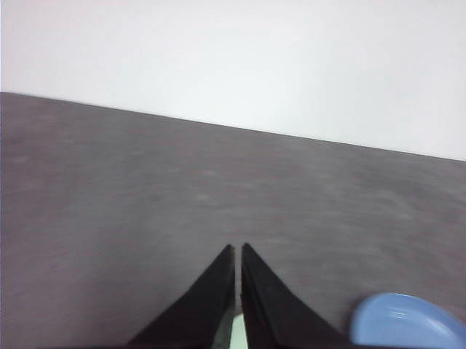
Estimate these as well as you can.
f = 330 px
Operator: Sideways, where's the blue plate at (407, 323) compared to the fingertips?
Robot: Right by 227 millimeters.
Operator: How far past the fingertips, in the pointing direction, is the blue plate at (407, 323)?
Robot: 245 millimeters.
Operator: If I want the jaws centered on the blue plate at (407, 323) vertically in the wrist view, how far up or down do I go?
Robot: Down by 276 millimeters.
